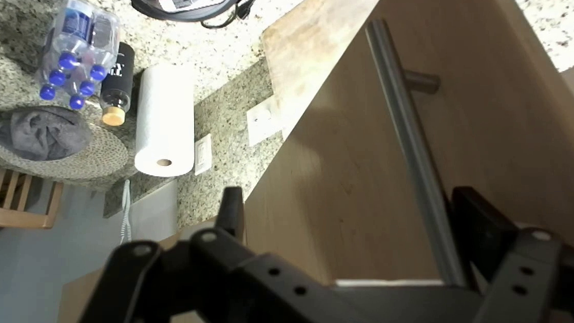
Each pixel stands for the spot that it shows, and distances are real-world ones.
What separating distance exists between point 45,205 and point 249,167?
106.1 centimetres

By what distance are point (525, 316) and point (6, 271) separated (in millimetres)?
2517

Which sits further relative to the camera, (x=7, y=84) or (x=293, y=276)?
(x=7, y=84)

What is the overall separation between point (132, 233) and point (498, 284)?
1.365 meters

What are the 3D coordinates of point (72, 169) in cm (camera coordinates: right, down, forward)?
(-74.0, 2.7, 128.0)

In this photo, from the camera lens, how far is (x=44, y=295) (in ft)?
5.251

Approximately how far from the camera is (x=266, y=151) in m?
0.981

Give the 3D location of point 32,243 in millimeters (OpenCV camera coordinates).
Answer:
(-1281, 412, 1859)

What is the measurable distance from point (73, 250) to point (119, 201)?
0.377 metres

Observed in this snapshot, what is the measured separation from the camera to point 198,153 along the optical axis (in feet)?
3.834

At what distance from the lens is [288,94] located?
3.030 feet

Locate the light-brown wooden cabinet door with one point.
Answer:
[500,116]

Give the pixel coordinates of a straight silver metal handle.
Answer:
(404, 116)

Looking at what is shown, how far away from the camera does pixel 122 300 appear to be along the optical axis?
87mm

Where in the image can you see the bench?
(202, 50)

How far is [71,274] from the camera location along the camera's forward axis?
1493mm

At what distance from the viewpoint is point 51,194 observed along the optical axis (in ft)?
5.101

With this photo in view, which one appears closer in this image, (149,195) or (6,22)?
(6,22)

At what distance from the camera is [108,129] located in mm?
1118

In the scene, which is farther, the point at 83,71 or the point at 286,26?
the point at 286,26
